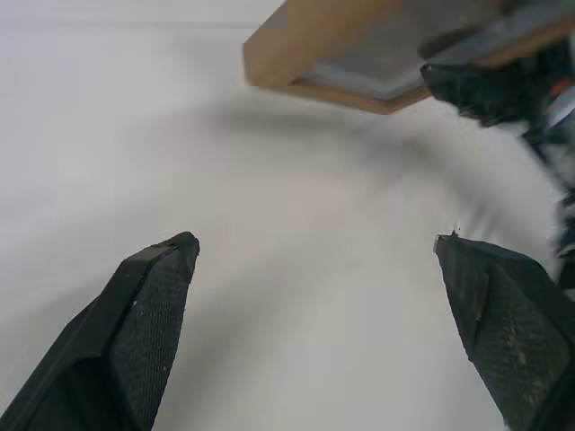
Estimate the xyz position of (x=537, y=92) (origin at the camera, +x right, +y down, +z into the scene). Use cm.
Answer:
(15.2, -7.6, 21.2)

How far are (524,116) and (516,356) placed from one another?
0.212 m

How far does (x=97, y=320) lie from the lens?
61mm

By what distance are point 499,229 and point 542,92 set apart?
214mm

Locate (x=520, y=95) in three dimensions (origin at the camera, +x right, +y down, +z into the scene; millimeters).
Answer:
(143, -75, 214)

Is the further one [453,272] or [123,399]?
[453,272]

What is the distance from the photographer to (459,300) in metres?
0.086

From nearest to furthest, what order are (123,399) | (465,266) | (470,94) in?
1. (123,399)
2. (465,266)
3. (470,94)

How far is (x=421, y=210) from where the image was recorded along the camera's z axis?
0.320 m

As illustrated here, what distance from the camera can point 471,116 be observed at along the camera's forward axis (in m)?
0.241

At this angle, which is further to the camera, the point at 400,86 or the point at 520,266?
the point at 400,86

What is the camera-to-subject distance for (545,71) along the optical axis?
208 millimetres

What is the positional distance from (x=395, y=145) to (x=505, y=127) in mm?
114

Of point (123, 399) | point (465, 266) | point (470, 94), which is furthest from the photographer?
point (470, 94)

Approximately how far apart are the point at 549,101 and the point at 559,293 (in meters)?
0.205

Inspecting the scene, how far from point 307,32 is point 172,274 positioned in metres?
0.126

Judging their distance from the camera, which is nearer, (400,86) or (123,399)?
(123,399)

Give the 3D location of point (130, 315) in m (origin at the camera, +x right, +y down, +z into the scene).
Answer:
(-0.028, 0.018, 0.063)

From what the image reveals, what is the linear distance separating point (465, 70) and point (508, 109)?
45 millimetres

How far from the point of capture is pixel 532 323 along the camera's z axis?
2.42 inches

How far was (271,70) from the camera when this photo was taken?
18.8cm

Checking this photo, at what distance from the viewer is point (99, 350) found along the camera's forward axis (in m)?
0.056

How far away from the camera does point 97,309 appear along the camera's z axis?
2.51 inches
